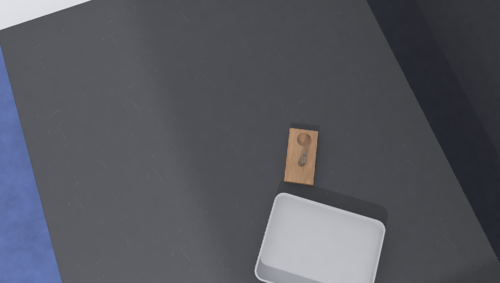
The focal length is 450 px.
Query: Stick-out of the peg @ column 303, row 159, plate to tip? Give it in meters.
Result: 0.036 metres
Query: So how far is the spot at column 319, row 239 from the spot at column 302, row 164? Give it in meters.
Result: 0.154 metres
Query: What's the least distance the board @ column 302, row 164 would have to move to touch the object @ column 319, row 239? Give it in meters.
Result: 0.027 metres
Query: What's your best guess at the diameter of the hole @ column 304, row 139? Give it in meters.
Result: 0.030 metres
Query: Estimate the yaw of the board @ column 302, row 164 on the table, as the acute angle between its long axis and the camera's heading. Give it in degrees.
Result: 8 deg
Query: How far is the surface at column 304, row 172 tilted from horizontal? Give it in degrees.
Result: 0 deg
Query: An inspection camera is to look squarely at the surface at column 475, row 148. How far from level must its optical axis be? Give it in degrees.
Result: 0 deg
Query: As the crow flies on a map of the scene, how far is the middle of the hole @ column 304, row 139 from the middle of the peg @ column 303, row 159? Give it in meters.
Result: 0.051 metres
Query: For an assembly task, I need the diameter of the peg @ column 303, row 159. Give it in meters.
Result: 0.015 metres
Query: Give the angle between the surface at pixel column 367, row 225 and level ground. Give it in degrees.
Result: 0 deg
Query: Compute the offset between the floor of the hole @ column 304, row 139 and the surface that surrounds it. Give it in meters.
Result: 0.009 metres
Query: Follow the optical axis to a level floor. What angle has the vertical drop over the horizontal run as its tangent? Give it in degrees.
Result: 75 deg
